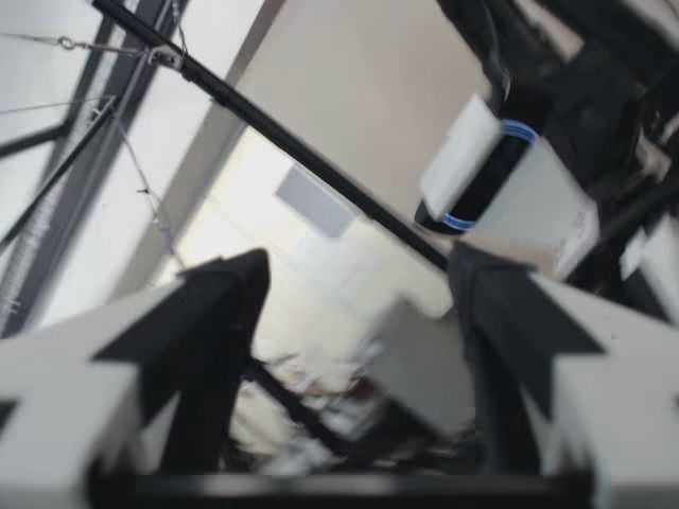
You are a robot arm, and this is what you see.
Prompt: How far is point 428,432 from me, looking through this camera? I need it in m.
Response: About 3.421 metres.

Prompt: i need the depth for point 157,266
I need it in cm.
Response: Depth: 361.9 centimetres.

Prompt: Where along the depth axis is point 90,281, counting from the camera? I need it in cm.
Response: 334.9 centimetres, roughly.

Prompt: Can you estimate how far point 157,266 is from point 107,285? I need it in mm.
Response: 310 millimetres

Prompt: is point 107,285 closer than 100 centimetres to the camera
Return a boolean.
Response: false

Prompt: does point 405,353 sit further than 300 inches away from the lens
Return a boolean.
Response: false

